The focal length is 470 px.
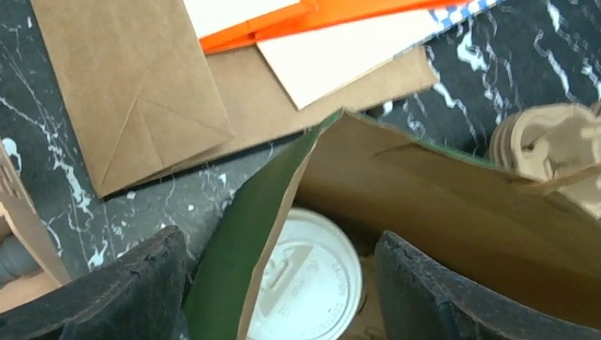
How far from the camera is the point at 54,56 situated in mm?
367

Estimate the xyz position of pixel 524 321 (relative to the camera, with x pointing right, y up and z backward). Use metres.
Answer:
(0.036, -0.024, -0.075)

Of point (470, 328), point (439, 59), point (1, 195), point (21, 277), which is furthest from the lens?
point (439, 59)

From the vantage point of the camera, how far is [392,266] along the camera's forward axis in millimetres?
121

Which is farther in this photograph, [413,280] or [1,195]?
[1,195]

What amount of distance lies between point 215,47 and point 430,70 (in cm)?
19.4

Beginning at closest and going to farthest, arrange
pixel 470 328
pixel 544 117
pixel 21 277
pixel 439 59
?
pixel 470 328, pixel 21 277, pixel 544 117, pixel 439 59

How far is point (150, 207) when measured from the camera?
1.254 feet

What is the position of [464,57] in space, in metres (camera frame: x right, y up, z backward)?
(0.168, 0.116, -0.492)

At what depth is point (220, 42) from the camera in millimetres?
369

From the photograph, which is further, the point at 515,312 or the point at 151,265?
the point at 151,265

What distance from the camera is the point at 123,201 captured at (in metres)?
0.38

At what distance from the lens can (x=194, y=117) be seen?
0.34 meters

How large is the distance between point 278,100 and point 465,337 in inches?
12.92

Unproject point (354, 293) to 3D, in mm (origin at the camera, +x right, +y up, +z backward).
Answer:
(33, -77, -292)

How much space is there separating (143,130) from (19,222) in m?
0.10

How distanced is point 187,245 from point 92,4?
0.671ft

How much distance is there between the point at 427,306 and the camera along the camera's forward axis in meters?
0.09

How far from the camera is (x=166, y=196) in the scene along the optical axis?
38.8 centimetres

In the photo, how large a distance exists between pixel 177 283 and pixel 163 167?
217mm

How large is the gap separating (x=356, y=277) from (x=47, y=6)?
0.32 meters

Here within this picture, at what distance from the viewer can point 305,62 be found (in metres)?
0.39
